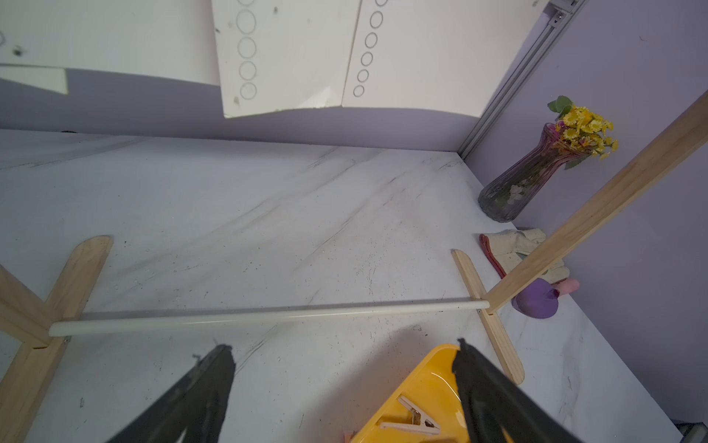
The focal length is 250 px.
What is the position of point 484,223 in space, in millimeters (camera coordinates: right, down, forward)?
(337, 11, 616)

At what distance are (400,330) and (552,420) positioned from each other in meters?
0.338

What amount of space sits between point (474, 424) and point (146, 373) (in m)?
0.330

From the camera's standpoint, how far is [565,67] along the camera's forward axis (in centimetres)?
57.2

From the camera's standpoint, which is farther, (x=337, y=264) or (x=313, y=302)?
(x=337, y=264)

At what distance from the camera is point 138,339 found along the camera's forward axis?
280mm

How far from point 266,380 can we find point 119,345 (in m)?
0.164

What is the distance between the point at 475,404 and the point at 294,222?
0.388 metres

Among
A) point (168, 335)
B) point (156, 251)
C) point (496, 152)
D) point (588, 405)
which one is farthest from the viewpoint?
point (496, 152)

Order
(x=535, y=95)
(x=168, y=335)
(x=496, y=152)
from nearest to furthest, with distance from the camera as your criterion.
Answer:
(x=168, y=335) < (x=535, y=95) < (x=496, y=152)

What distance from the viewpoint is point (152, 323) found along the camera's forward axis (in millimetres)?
275

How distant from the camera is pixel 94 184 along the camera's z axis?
372 millimetres

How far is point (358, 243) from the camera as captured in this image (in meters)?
0.457

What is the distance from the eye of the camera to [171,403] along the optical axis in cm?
6.5

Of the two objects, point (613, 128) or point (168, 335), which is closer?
point (168, 335)

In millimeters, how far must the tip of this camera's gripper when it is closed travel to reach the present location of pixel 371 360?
283

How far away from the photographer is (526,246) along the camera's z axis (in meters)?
0.583

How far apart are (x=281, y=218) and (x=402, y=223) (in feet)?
0.815

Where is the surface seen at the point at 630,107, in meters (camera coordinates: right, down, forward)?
(0.558, -0.204, 0.488)

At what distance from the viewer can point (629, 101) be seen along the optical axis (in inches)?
19.25

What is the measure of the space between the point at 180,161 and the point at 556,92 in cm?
83.4

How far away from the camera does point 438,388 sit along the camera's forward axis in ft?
1.126

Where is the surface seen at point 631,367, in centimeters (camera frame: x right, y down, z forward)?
(58.8, 29.0, 51.3)

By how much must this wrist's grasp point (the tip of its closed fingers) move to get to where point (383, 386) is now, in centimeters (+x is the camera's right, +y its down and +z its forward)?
(4.6, 15.8, 23.2)

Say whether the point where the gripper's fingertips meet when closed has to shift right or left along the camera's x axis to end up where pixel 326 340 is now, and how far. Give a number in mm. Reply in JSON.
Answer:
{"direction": "left", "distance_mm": 31}

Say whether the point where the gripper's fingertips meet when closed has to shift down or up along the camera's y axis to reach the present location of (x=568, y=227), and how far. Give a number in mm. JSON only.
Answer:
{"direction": "up", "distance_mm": 40}
